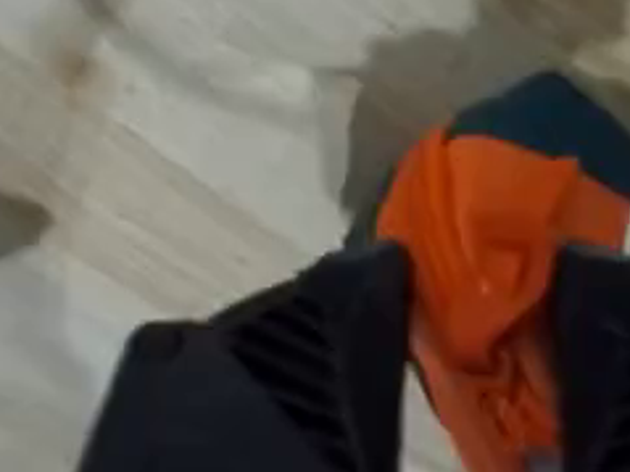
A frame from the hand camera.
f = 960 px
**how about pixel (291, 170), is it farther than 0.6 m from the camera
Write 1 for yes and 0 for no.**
0

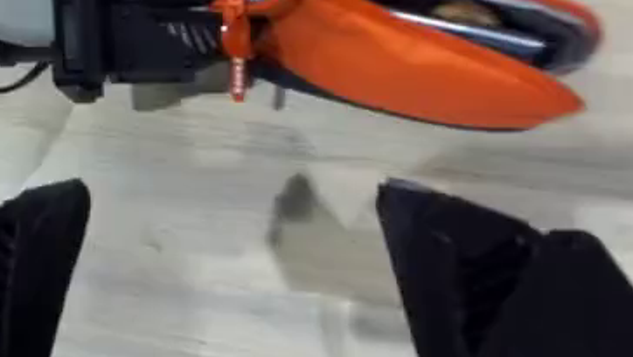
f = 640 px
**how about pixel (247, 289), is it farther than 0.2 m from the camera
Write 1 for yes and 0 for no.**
1

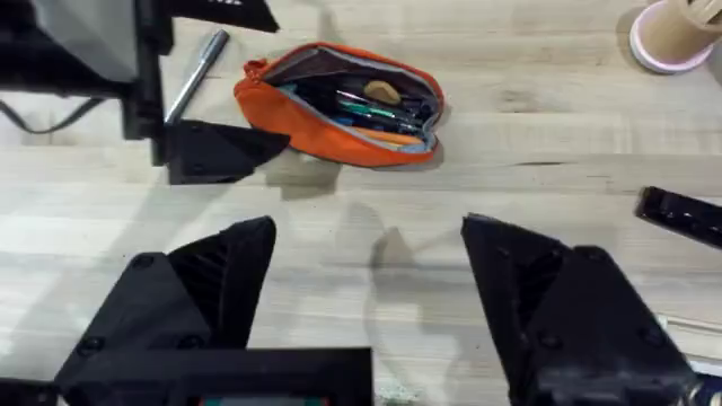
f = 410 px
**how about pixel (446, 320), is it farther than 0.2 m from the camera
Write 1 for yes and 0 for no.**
1

